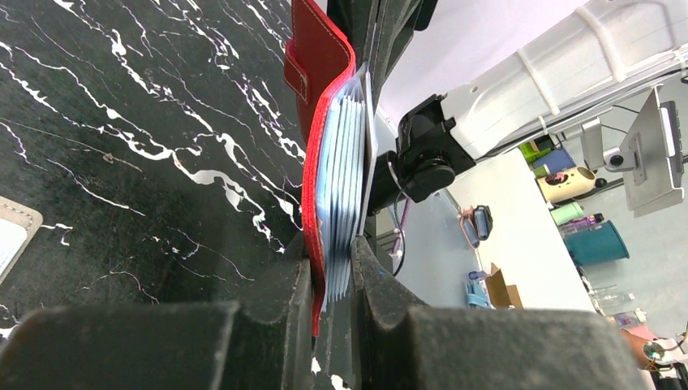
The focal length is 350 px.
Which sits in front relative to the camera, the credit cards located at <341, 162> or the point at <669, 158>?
The credit cards located at <341, 162>.
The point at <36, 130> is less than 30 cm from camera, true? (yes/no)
Yes.
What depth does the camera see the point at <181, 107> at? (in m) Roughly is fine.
0.26 m.
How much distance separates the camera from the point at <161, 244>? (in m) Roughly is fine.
0.21 m.
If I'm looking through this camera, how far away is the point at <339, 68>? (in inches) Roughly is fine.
6 in.
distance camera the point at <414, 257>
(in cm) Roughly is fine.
53 cm.
